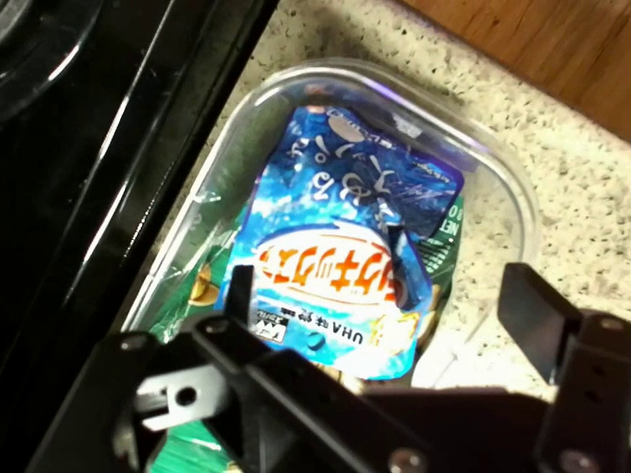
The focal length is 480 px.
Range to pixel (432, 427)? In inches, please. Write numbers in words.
three inches
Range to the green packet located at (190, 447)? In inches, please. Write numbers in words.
eight inches
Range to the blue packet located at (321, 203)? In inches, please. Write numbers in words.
seven inches
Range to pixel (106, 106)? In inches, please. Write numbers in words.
nine inches
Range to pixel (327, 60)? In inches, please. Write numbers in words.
ten inches
